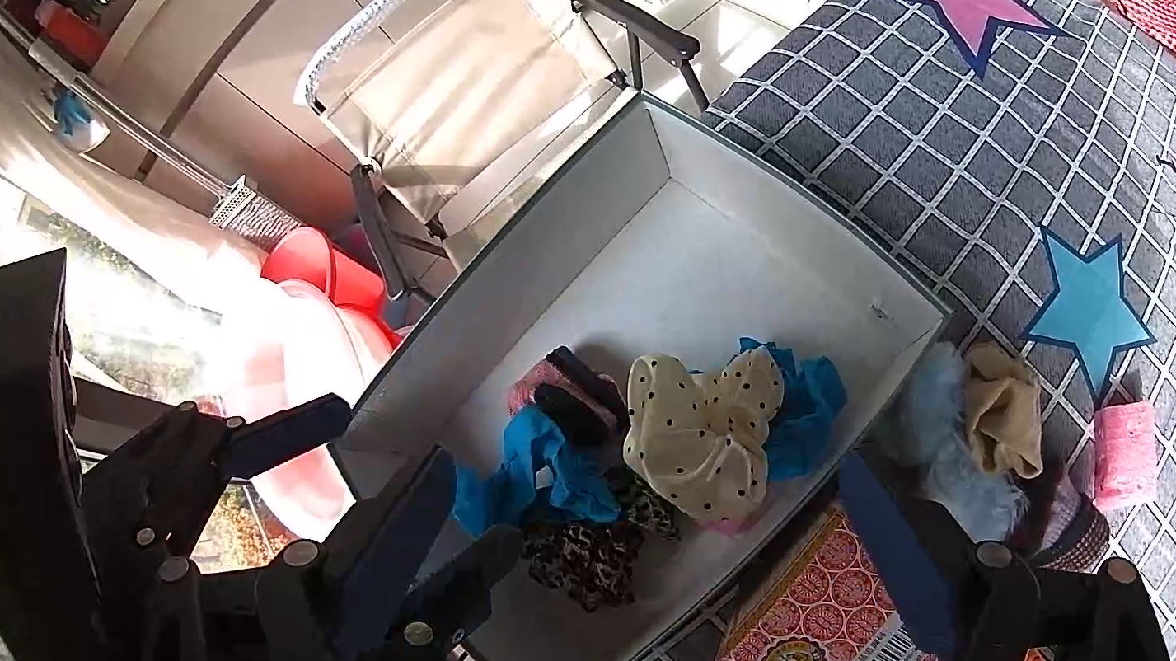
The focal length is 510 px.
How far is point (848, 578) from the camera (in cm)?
13.3
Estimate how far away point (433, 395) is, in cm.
30.3
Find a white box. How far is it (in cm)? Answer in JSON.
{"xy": [662, 238], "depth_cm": 34.2}
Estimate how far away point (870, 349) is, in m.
0.28
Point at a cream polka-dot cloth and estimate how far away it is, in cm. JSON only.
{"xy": [698, 432], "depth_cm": 20.5}
